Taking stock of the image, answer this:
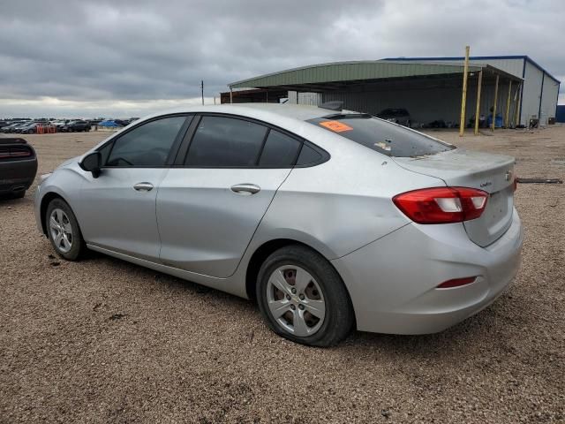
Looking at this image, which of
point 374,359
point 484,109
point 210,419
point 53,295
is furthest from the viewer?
point 484,109

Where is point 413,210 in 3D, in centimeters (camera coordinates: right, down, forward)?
(69, -1, 244)

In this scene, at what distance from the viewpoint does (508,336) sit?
10.0 ft

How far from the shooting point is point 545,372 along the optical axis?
2635mm

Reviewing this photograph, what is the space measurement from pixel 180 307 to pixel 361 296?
1.59 meters

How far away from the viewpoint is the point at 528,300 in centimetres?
361

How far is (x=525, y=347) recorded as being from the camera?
2916mm

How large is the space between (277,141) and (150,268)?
1.62 meters

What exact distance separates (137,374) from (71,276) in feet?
6.49

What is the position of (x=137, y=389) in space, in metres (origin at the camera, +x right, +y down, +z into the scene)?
(-0.80, 0.98, 2.56)

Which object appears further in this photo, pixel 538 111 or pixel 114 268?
pixel 538 111

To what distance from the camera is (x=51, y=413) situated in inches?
93.0

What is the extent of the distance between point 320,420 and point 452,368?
914 millimetres

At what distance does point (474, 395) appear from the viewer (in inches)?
96.3

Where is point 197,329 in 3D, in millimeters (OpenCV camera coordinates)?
(-594, 821, 3227)

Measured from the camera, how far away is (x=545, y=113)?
172ft

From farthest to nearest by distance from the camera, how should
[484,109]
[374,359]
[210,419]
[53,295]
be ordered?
[484,109] > [53,295] > [374,359] > [210,419]

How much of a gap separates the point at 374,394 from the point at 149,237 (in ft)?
7.03

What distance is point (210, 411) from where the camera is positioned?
7.79 ft

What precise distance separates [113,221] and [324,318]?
2.17m

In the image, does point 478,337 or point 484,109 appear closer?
point 478,337

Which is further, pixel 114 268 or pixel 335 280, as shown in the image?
pixel 114 268

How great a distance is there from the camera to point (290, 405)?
2402 millimetres
